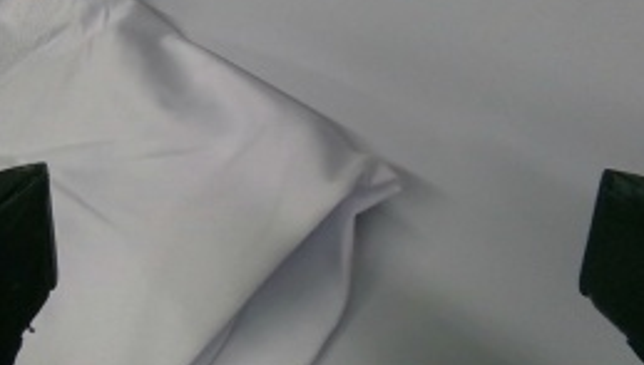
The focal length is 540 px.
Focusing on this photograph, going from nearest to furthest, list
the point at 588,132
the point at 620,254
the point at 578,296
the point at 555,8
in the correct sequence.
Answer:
the point at 620,254 < the point at 578,296 < the point at 588,132 < the point at 555,8

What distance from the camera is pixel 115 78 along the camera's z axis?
0.21 m

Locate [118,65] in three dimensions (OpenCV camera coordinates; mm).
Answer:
(-84, -48, 212)

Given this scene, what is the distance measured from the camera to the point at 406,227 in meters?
0.17

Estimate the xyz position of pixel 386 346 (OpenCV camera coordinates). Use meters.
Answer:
(0.017, 0.044, 0.151)

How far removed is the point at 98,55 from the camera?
0.21 m

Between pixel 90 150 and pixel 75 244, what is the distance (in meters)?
0.04

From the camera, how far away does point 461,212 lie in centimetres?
16.4

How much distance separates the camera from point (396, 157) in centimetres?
17.6

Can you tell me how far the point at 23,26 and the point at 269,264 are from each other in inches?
5.91

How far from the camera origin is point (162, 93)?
205 millimetres

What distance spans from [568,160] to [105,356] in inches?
5.88

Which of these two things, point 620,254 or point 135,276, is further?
point 135,276

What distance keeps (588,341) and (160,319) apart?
0.382 feet

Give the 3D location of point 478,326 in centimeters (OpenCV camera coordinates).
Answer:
(4.0, 3.7, 14.9)

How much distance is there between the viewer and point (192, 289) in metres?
0.17

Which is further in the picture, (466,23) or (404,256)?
(466,23)

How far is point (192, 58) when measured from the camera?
0.688ft

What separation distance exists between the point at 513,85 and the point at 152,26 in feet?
0.47

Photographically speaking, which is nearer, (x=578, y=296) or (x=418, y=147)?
(x=578, y=296)

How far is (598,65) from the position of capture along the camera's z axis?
17.9 centimetres

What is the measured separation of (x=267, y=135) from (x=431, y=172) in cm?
5.6

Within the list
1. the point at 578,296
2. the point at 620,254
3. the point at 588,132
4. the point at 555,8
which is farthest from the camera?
the point at 555,8
